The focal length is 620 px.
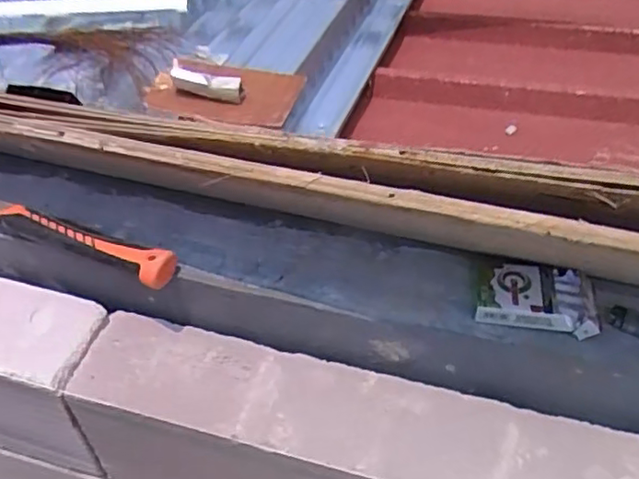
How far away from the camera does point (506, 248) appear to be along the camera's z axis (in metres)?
0.574

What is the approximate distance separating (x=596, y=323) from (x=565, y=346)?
0.031 m

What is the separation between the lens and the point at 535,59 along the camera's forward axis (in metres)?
1.197

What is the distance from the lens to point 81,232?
57.0 centimetres

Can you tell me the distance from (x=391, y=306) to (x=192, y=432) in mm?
203

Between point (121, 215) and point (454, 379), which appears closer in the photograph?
point (454, 379)

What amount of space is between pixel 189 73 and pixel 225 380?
514 millimetres

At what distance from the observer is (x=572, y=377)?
0.528 meters

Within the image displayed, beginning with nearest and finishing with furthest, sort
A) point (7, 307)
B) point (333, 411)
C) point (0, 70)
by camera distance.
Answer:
point (333, 411), point (7, 307), point (0, 70)

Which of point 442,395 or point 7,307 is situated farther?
point 7,307

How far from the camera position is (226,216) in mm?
633

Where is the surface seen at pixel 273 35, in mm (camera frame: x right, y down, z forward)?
(-84, -367, 1119)

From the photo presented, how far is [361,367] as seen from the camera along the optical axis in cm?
58.4

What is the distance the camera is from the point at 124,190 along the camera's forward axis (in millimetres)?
657

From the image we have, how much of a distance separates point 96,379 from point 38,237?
146mm

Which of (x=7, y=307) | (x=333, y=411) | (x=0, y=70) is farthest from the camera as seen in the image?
(x=0, y=70)

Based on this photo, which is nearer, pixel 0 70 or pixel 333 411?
pixel 333 411

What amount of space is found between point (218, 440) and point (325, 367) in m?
0.117

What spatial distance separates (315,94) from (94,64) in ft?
1.249

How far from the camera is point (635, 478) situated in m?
0.511

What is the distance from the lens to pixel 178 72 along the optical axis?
0.915 m

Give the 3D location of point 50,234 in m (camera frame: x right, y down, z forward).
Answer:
(-0.252, -0.005, 0.581)

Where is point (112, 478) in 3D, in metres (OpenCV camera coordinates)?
(-0.226, 0.261, 0.680)
